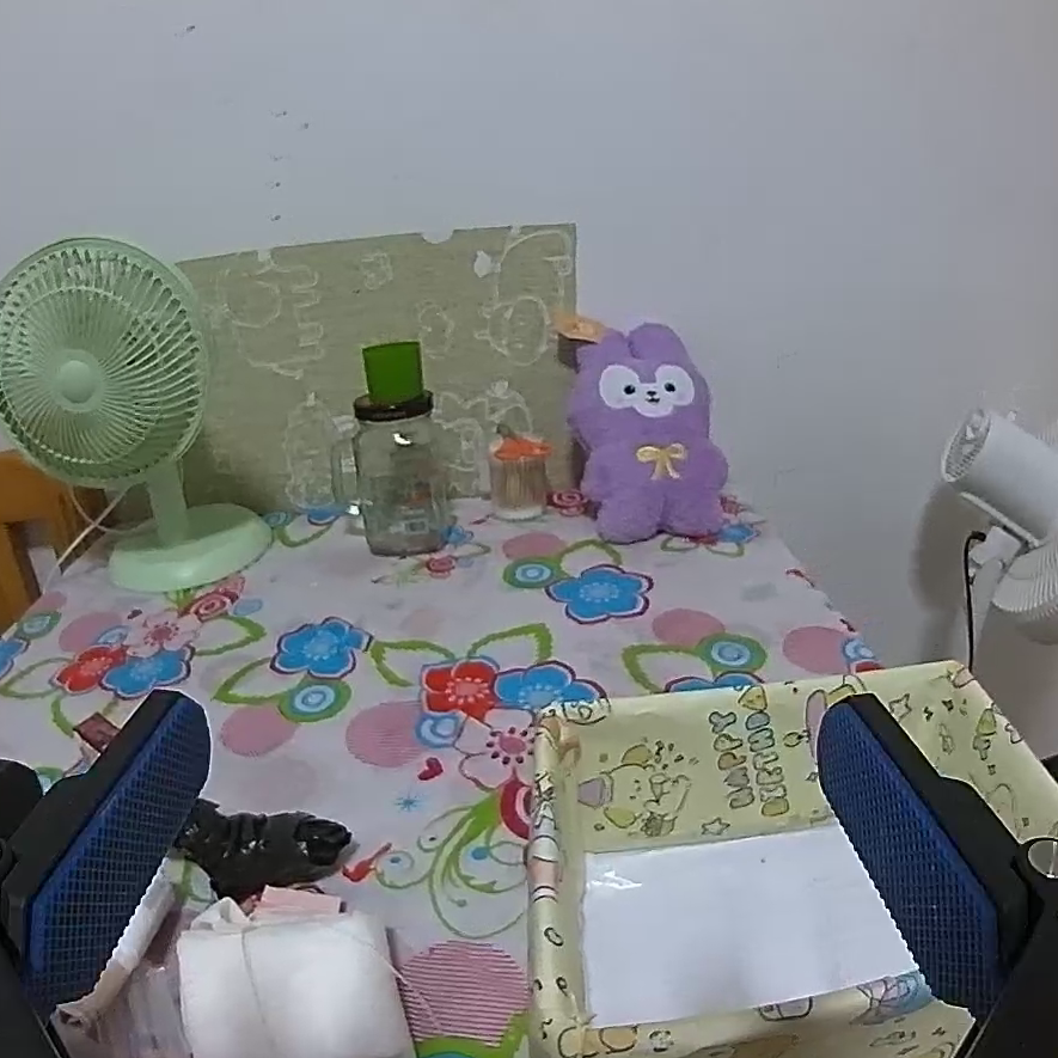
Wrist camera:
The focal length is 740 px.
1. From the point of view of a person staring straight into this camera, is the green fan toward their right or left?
right
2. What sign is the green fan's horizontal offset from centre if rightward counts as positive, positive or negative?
negative
